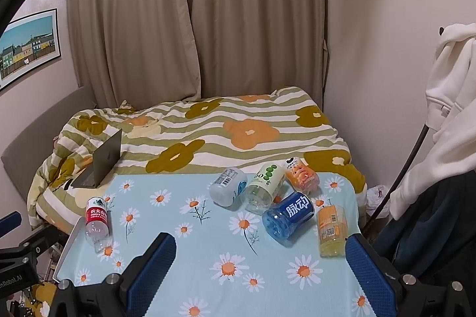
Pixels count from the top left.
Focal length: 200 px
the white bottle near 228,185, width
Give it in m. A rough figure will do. 0.06
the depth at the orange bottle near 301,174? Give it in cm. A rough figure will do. 44
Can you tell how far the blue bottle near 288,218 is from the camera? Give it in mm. 348
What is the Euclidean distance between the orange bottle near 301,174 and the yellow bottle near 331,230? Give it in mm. 151
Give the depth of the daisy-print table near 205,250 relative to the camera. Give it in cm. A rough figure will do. 36
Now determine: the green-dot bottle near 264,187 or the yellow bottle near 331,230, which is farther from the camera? green-dot bottle
